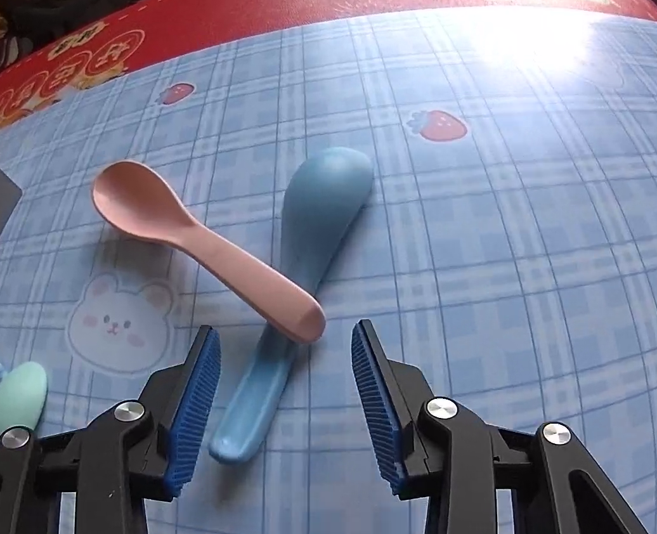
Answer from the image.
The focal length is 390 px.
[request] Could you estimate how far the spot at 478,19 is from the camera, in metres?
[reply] 0.23 metres
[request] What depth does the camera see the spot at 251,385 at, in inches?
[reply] 5 inches
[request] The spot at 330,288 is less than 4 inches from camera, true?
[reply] No
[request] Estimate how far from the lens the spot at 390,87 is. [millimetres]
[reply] 208 millimetres
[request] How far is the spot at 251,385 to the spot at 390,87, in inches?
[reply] 7 inches
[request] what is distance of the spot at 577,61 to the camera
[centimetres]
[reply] 20 centimetres
